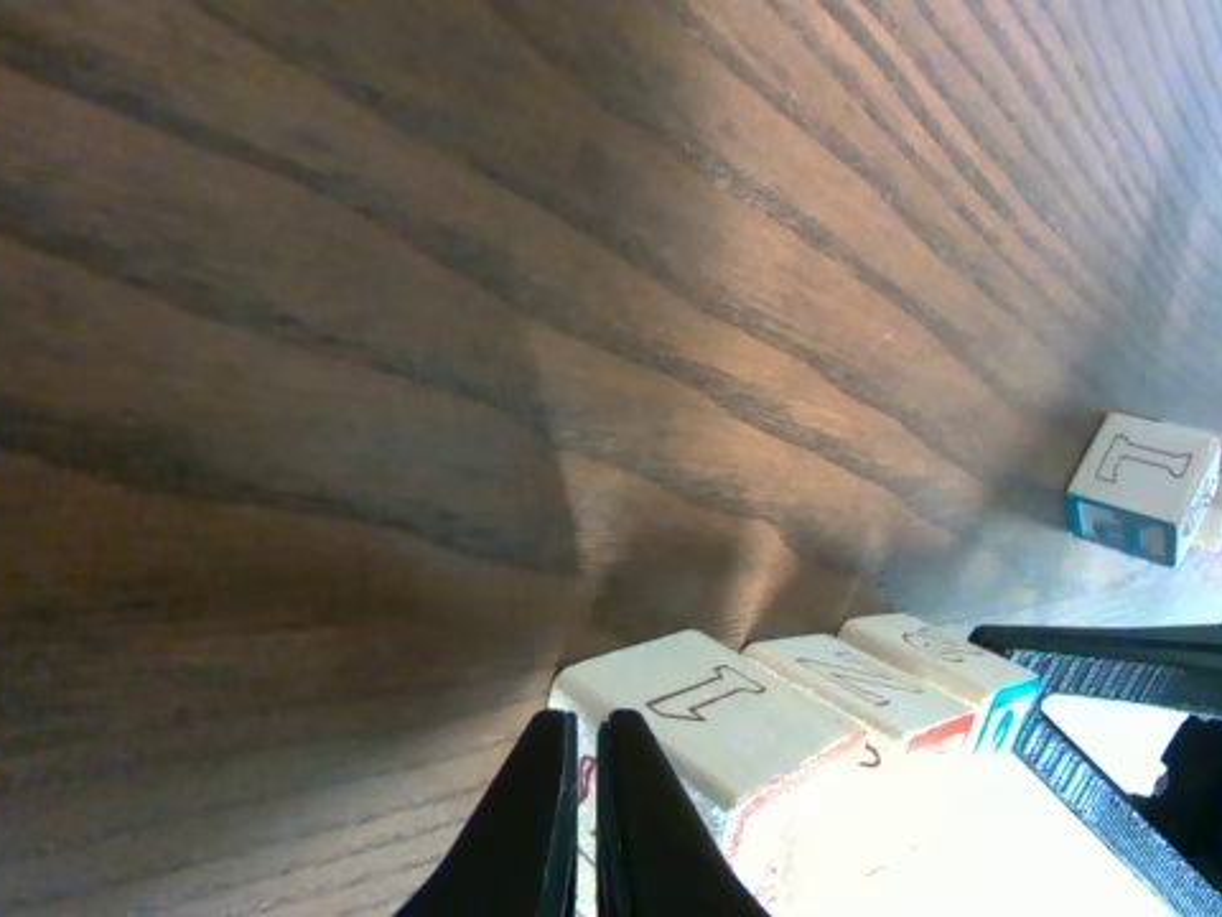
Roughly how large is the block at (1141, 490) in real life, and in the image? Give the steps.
Physical size ~ 3.8 cm
Edges: (1122, 548), (1163, 425)
Apparent size = sqrt((1163 - 1122)**2 + (548 - 425)**2) = 130 px
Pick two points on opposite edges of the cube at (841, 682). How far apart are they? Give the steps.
Physical size ~ 3.9 cm
Edges: (763, 642), (969, 748)
Apparent size = sqrt((969 - 763)**2 + (748 - 642)**2) = 232 px
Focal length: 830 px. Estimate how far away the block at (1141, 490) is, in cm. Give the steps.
Depth = focal length * physical size / apparent size = 830 * 3.8 / 130 = 24.3 cm
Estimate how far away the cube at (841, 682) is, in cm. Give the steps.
Depth = focal length * physical size / apparent size = 830 * 3.9 / 232 = 14.0 cm
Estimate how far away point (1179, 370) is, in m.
0.30
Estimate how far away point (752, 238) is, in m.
0.11
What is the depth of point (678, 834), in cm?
6.4
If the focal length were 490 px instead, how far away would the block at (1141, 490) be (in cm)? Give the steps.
Depth = focal length * physical size / apparent size = 490 * 3.8 / 130 = 14.3 cm
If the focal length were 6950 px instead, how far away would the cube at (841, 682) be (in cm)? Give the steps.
Depth = focal length * physical size / apparent size = 6950 * 3.9 / 232 = 116.8 cm
